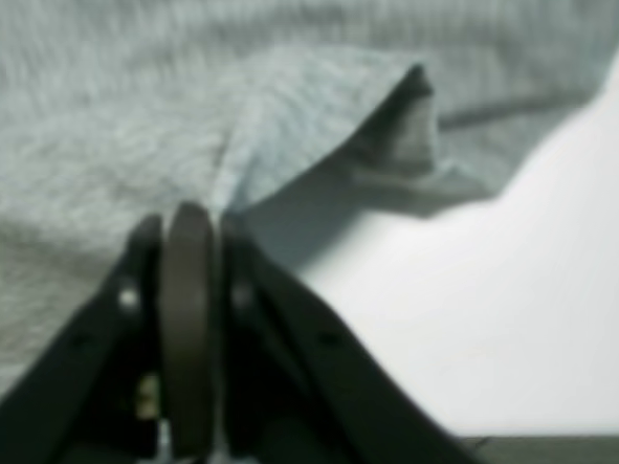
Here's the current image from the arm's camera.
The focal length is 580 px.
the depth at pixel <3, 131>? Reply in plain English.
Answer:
The distance from the camera to pixel <3, 131> is 17.7 cm.
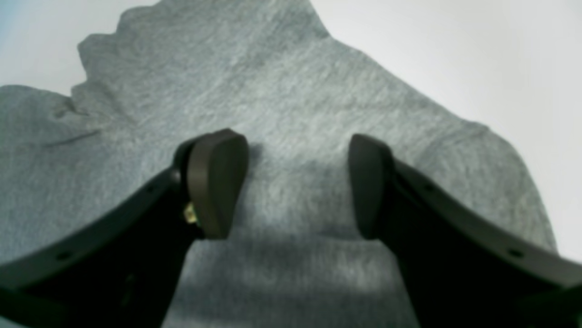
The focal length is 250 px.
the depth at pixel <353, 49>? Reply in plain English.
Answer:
The distance from the camera to pixel <353, 49> is 11.7 cm.
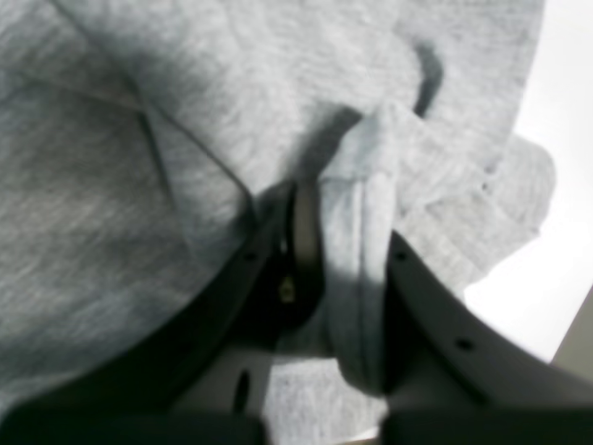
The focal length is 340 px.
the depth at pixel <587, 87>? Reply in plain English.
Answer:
The distance from the camera to pixel <587, 87> is 14.6 cm.
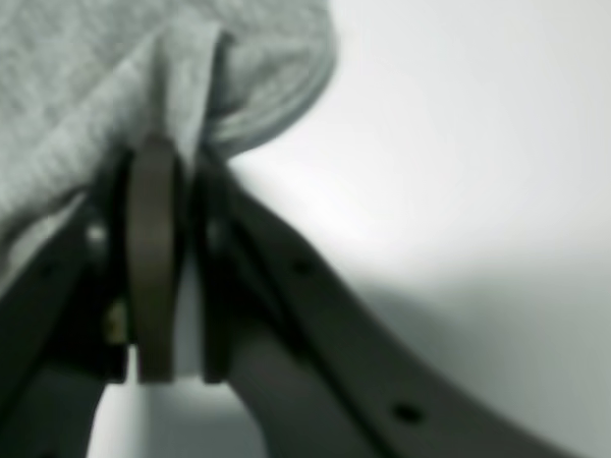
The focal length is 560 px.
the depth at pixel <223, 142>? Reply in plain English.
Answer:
The distance from the camera to pixel <223, 142> is 10.1 cm.
